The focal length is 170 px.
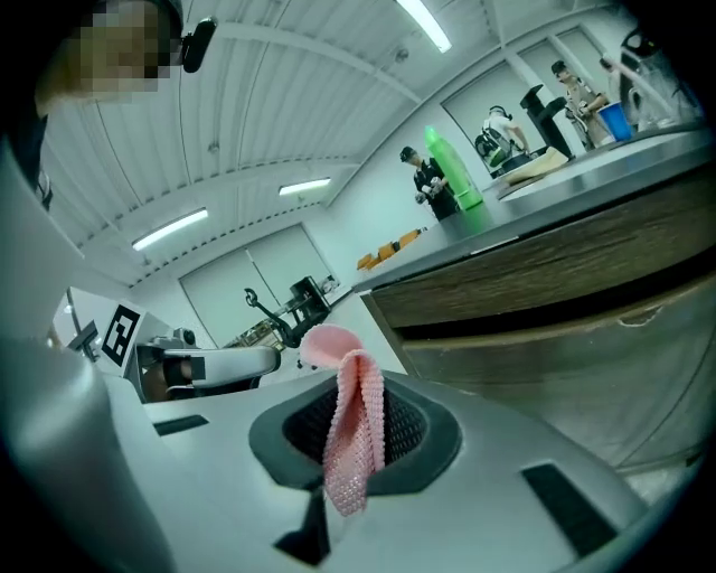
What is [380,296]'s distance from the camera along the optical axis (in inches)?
7.05

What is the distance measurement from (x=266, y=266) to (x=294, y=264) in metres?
0.711

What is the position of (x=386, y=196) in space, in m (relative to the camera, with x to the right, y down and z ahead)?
(0.592, -2.031, 3.574)

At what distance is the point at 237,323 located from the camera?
324.0 centimetres

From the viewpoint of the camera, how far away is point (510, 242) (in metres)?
0.084

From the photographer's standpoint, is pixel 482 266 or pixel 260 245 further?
pixel 260 245

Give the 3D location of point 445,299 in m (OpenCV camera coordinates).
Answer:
(0.071, 0.012, 0.132)

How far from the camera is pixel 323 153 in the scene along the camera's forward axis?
267.6 cm

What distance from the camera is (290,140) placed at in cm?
194.7

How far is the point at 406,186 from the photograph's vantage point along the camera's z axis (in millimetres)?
3174

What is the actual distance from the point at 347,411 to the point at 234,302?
4.254 meters

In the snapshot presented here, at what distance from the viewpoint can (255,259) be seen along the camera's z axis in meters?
3.642

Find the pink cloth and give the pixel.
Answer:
[349, 448]

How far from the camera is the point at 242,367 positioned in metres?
0.113

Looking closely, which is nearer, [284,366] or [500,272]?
[500,272]

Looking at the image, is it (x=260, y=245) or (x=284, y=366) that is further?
(x=260, y=245)

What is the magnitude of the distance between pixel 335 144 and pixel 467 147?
235.6 centimetres

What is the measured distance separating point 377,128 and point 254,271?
407.9 cm
